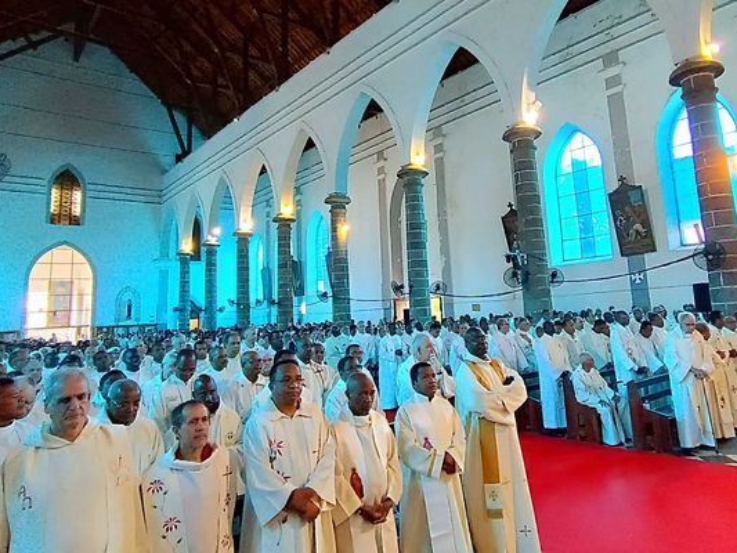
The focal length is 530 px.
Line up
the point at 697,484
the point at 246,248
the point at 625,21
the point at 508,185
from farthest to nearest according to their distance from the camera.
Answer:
the point at 246,248, the point at 508,185, the point at 625,21, the point at 697,484

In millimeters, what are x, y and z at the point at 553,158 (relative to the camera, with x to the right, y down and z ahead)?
(4628, -2955, 13239)

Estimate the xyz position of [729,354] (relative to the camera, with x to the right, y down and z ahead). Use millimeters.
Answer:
(4404, 953, 6487)

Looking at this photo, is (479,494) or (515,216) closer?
(479,494)

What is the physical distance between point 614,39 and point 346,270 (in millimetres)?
8220

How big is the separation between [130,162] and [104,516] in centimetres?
2359

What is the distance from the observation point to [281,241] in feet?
52.2

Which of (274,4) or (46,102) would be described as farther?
(46,102)

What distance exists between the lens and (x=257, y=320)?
77.1 ft

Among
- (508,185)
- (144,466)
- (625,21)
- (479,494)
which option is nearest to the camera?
(144,466)

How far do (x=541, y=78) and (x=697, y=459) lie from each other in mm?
10701

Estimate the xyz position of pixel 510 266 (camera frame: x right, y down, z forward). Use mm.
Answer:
(3673, -268, 13660)

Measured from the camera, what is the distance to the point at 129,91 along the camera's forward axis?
75.3ft

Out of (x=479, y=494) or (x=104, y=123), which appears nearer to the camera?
(x=479, y=494)

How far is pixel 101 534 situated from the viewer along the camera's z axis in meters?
2.09

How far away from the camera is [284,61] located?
1551cm

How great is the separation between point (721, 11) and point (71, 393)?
12612 mm

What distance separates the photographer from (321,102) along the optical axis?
14.0 metres

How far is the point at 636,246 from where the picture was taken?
37.3 feet

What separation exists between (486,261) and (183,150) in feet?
49.9

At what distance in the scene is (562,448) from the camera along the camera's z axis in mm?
5794

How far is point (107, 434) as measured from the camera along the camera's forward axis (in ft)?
7.30

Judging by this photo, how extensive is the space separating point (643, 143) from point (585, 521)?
32.2 ft
